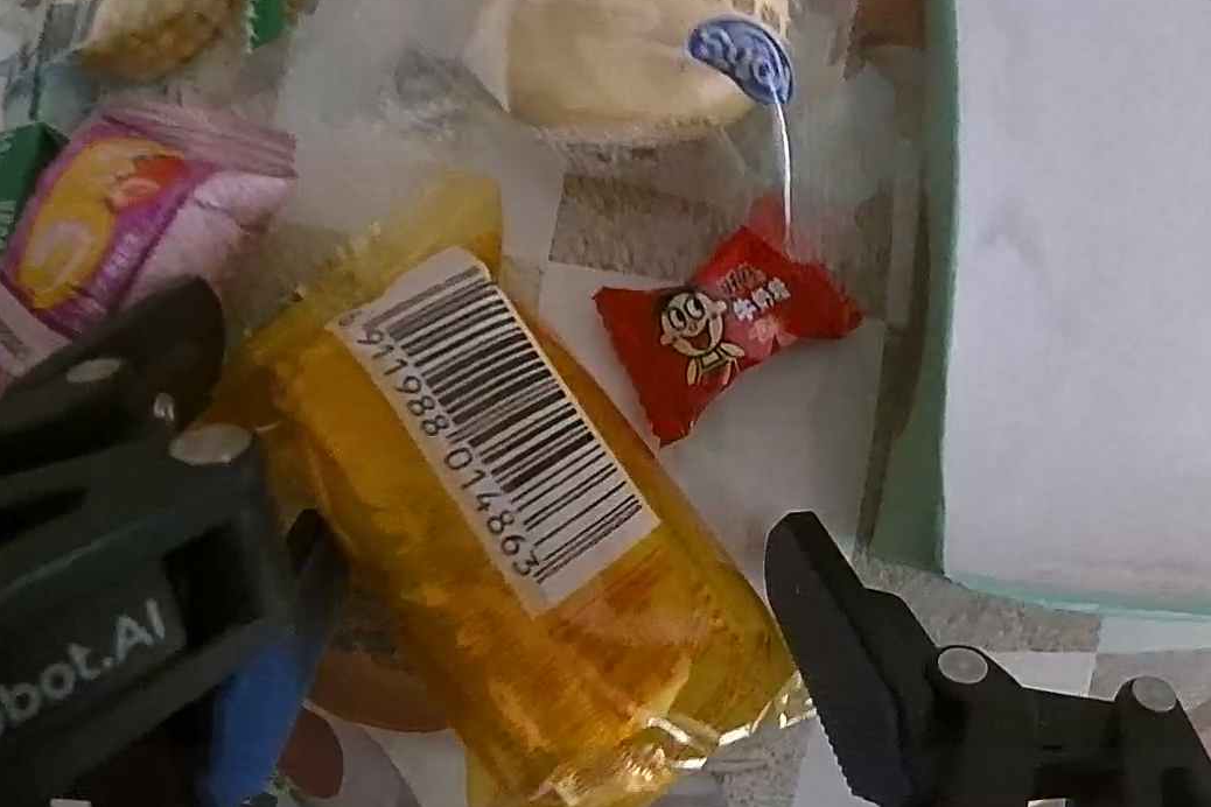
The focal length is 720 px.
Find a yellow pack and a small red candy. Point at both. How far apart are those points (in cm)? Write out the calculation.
Yellow pack: pixel (574, 619), depth ≈ 8.2 cm
Small red candy: pixel (685, 341), depth ≈ 11.7 cm
Offset across the image ≈ 3.8 cm
Depth offset = 11.7 - 8.2 = 3.5 cm
Straight-line distance = √(offset across the image² + depth offset²) = √(3.8² + 3.5²) = 5.2 cm
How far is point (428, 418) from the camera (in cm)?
8.8
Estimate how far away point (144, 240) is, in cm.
10.4
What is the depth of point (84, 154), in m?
0.11
